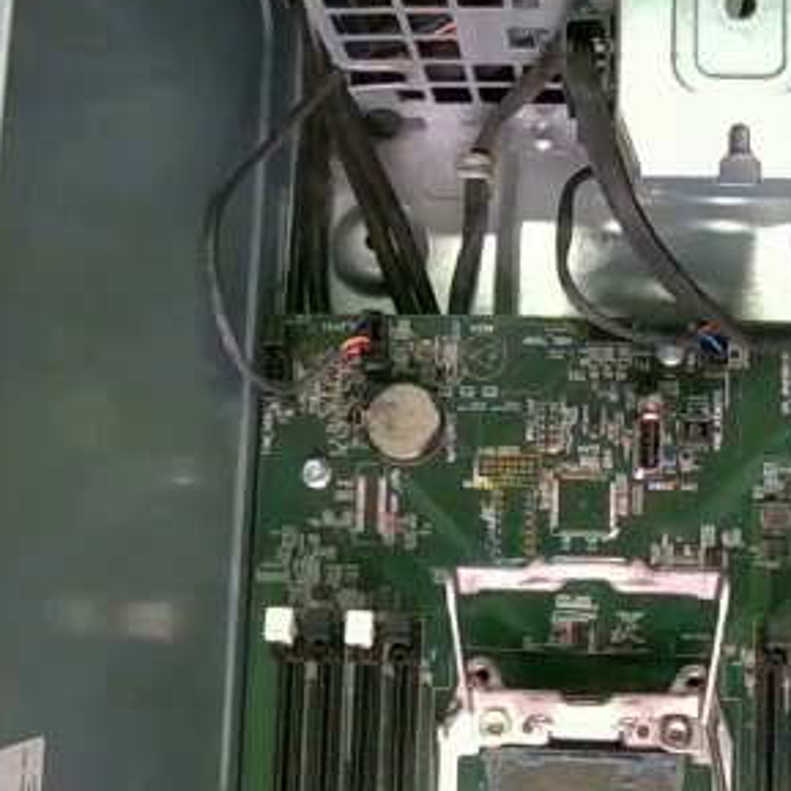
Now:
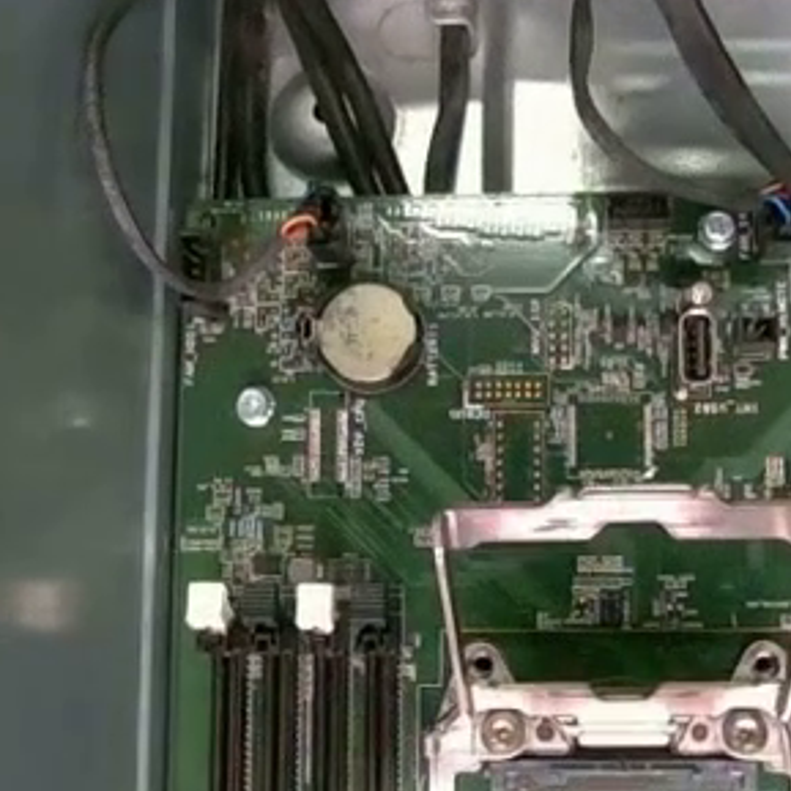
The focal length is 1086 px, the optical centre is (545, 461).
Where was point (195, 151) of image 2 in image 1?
[274, 268]
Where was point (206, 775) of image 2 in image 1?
[272, 751]
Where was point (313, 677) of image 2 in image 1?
[354, 680]
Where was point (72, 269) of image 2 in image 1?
[194, 381]
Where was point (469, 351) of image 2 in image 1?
[479, 436]
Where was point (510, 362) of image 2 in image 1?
[510, 446]
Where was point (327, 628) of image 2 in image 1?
[367, 644]
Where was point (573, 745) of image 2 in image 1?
[548, 738]
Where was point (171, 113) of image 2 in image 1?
[259, 248]
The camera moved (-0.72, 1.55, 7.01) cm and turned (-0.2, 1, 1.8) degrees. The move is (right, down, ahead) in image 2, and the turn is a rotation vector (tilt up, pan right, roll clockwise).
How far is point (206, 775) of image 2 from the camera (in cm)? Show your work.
Match in image 1: (272, 751)
Lens distortion: small
Corrected for the turn = (272, 751) rotated by (0.2, -1, -1.8) degrees = (261, 757)
Disparity in x = 261 - 206 = 55 px
Pixels from centre = 261 - 545 = -284 px
Depth = (focal length * move right - pixels from centre * move ahead) / disparity = (1086 * (-0.72) - (-284) * 7.01) / 55 = (-781.92 - (-1990.84)) / 55 = 1208.92 / 55 = 22.0 cm
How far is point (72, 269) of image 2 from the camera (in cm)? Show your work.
Match in image 1: (194, 381)
Lens distortion: small
Corrected for the turn = (194, 381) rotated by (0.2, -1, -1.8) degrees = (170, 388)
Disparity in y = 388 - 269 = 119 px
Pixels from centre = 388 - 461 = -73 px
Depth = (focal length * move down - pixels from centre * move ahead) / disparity = (1086 * 1.55 - (-73) * 7.01) / 119 = (1683.3 - (-511.73)) / 119 = 2195.03 / 119 = 18.4 cm
